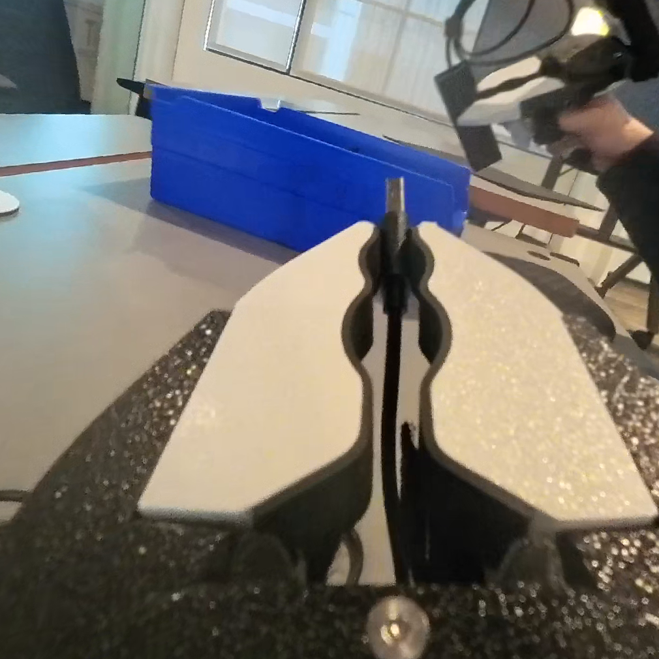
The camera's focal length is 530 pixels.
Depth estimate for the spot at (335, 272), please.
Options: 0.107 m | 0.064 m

0.107 m

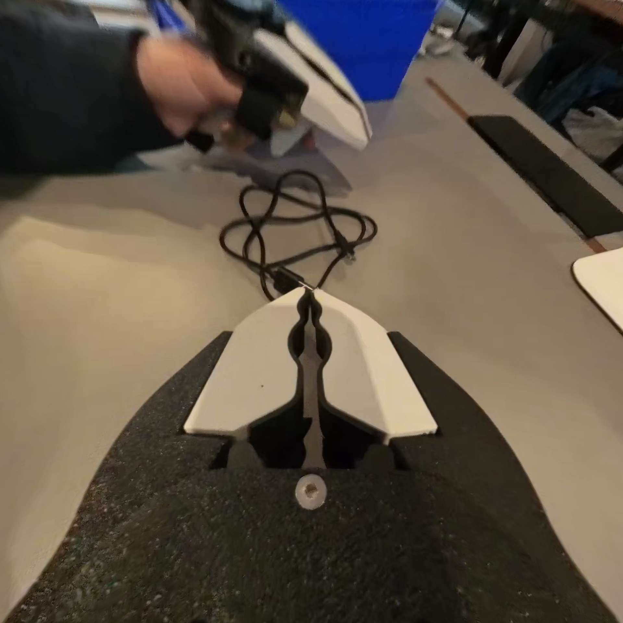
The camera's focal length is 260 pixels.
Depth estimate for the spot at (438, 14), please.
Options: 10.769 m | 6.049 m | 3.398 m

3.398 m

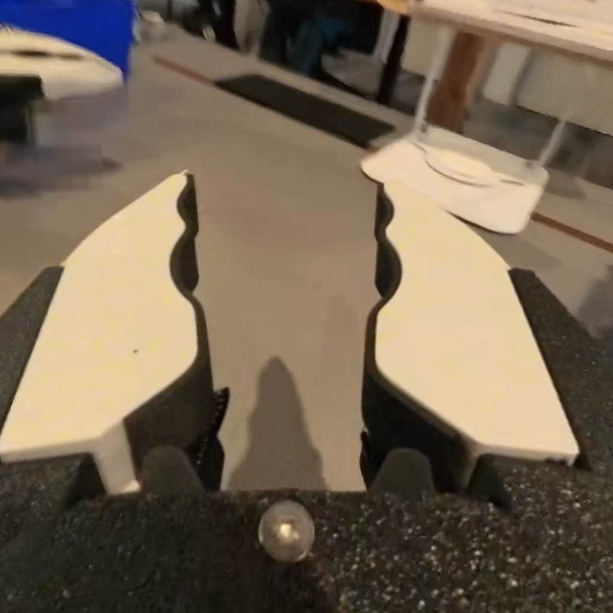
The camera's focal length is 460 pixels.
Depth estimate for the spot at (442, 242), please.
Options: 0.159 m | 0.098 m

0.098 m

